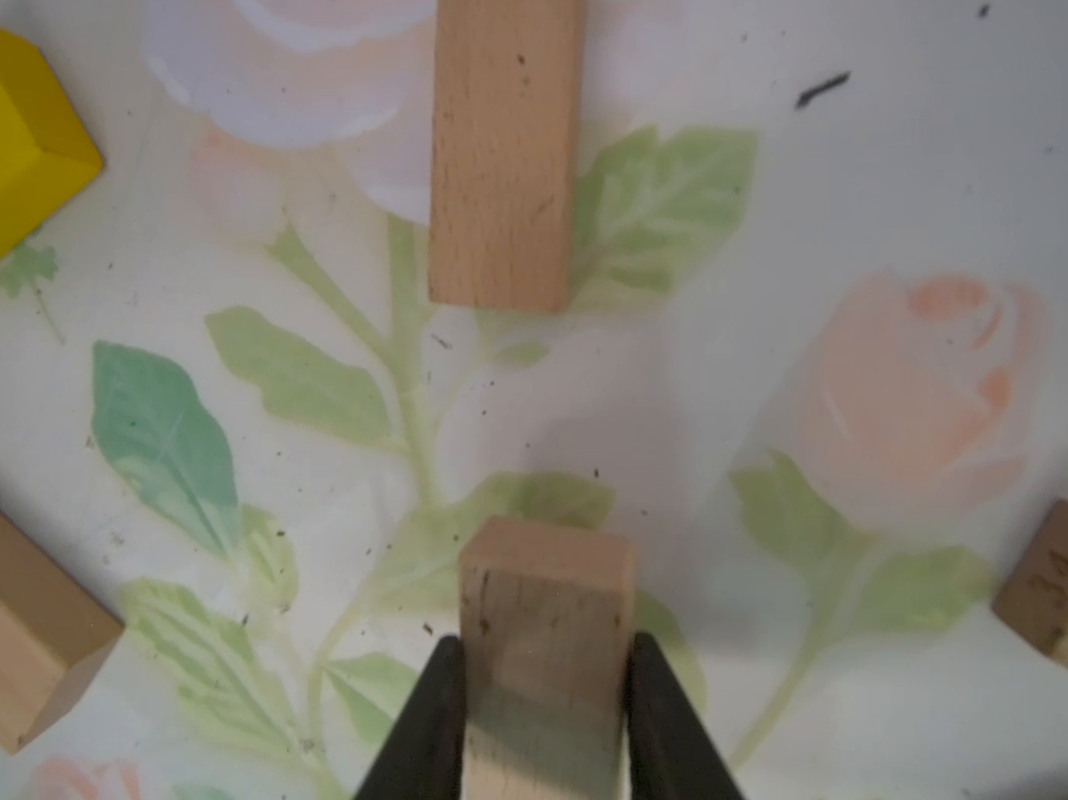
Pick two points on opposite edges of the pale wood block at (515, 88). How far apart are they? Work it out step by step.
Actual size ≈ 2.5 cm
Edge pixels: (434, 85), (578, 92)
Size in the image = √((578 − 434)² + (92 − 85)²) = 144 px
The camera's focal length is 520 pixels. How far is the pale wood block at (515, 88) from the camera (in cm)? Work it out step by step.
Depth = focal length × actual size ÷ size in the image = 520 × 2.5 ÷ 144 = 9.0 cm
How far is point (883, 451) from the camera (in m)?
0.10
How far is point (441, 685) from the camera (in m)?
0.08
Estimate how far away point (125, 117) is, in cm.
11.3
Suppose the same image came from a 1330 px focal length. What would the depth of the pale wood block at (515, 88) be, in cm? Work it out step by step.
Depth = focal length × actual size ÷ size in the image = 1330 × 2.5 ÷ 144 = 23.1 cm
